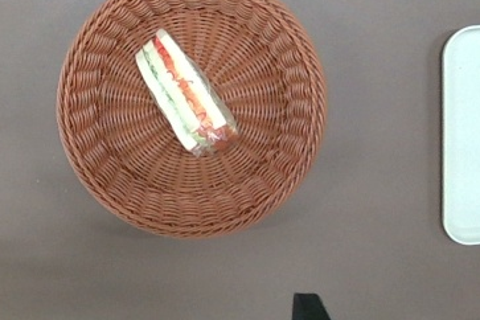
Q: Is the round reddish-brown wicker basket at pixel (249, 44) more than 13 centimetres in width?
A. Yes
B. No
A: A. Yes
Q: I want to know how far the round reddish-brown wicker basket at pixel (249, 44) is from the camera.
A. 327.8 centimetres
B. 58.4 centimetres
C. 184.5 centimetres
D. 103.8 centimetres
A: B. 58.4 centimetres
